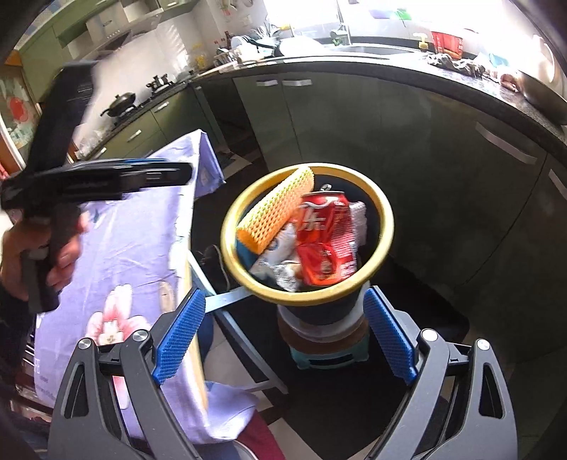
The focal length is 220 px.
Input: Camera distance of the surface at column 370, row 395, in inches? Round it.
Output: 23 in
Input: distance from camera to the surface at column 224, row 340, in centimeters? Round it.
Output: 88 cm
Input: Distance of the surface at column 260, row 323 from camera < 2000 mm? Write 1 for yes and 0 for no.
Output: 1
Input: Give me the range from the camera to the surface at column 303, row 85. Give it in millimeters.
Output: 582 mm
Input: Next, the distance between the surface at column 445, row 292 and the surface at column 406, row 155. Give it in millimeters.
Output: 545 mm
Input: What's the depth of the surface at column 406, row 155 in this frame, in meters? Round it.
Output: 0.47 m
